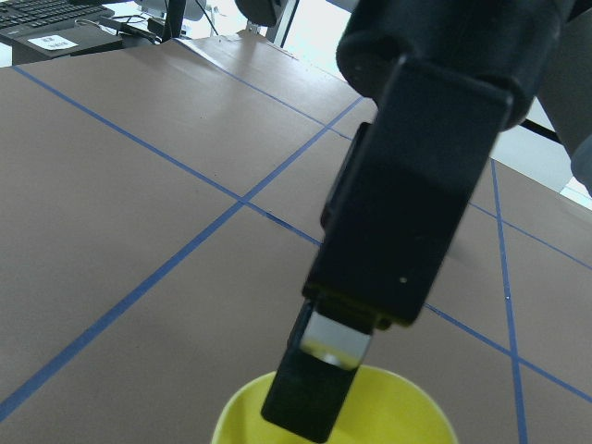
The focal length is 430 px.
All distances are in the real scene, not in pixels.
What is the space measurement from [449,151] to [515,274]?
724 mm

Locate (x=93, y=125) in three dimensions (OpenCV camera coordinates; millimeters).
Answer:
(-275, -134, 583)

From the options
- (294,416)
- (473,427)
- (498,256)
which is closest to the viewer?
(294,416)

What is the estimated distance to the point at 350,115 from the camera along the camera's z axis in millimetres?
1019

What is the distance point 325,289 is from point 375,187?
2.3cm

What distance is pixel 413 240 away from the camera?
83 millimetres

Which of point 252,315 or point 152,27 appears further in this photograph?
point 152,27

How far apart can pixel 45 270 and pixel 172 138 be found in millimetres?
307

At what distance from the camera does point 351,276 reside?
8.5cm

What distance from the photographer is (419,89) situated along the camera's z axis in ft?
0.270

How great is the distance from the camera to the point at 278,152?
2.393 ft

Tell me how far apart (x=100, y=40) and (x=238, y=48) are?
335 mm

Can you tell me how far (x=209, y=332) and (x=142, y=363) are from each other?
0.217ft

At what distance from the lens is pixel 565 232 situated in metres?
0.960

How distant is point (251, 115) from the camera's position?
804 mm

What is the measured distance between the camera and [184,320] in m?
0.394

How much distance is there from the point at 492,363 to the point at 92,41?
91.8cm

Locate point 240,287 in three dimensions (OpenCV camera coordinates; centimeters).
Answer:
(-5.8, 6.7, 45.4)

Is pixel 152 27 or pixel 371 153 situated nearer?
pixel 371 153

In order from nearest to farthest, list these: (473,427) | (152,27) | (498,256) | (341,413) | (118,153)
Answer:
(341,413), (473,427), (118,153), (498,256), (152,27)

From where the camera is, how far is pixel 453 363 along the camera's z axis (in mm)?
487

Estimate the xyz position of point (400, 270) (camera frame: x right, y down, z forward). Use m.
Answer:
(0.020, 0.009, 0.083)
